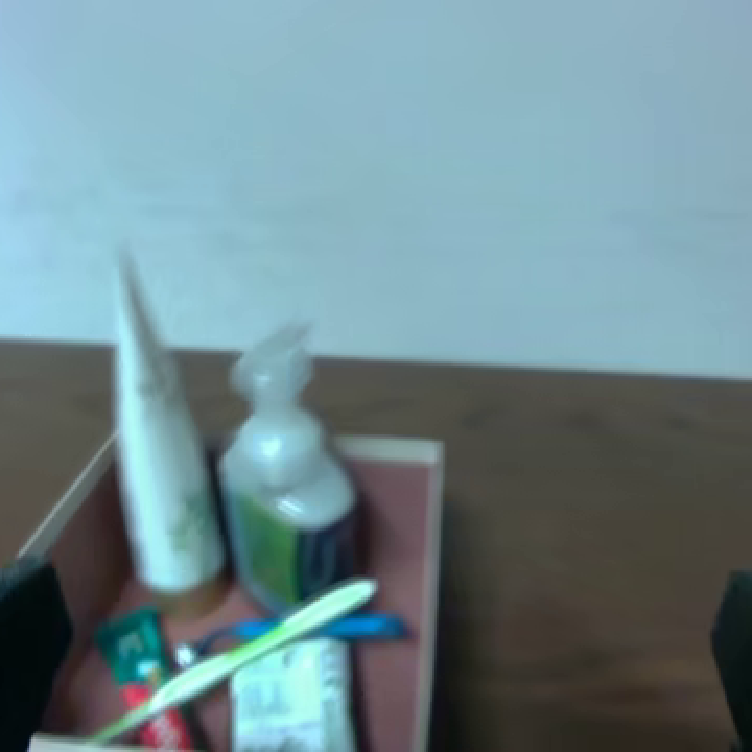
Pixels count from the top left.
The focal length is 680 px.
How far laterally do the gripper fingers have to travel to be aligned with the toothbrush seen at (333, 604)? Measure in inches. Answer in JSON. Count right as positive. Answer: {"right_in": -1.0}
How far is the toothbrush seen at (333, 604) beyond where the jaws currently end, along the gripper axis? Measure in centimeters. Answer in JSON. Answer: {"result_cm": 18.5}
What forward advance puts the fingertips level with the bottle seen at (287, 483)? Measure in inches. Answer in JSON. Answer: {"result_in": 7.8}
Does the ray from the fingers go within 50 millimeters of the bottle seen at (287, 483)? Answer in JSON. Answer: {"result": false}
